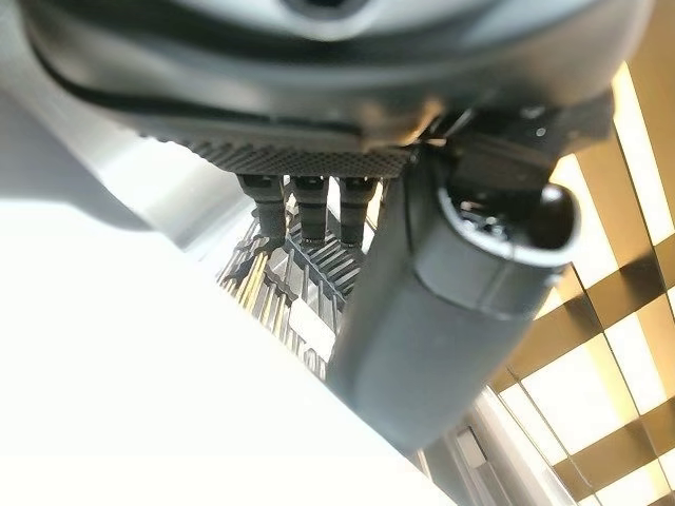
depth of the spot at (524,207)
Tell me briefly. About 0.062 m from the camera.
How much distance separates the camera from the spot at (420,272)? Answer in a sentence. It's roughly 0.067 m from the lens.
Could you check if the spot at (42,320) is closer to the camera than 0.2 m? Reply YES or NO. YES
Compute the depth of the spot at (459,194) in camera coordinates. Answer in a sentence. It's 0.064 m away.
